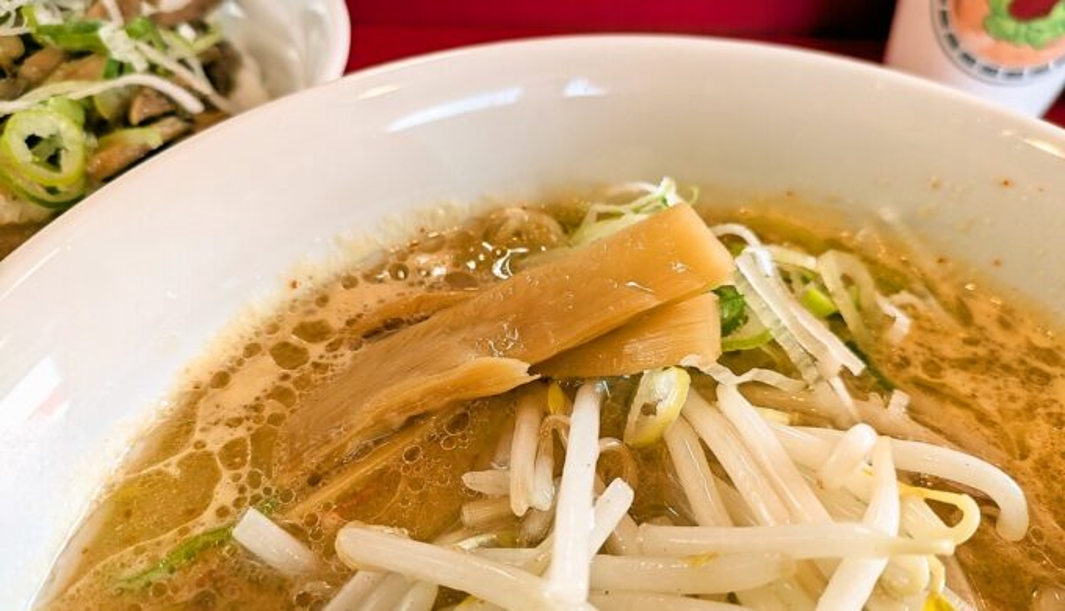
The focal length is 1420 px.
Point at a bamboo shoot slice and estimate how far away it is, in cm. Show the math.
Position in the image: (506, 332)
Opposite edges: (281, 442), (713, 235)
Span in the image = sqrt((713 - 281)^2 + (442 - 235)^2) = 479 px
Real span ≈ 6.6 cm
Distance from the camera = focal length * real span / span in the image = 1420 * 6.6 / 479 = 19.6 cm
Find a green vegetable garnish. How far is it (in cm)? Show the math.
Position in the image: (188, 550)
Opposite edges: (118, 588), (277, 500)
Span in the image = sqrt((277 - 118)^2 + (588 - 500)^2) = 182 px
Real span ≈ 2.4 cm
Distance from the camera = focal length * real span / span in the image = 1420 * 2.4 / 182 = 18.7 cm
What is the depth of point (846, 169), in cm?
23.0
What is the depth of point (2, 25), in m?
0.25
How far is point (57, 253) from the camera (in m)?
0.19
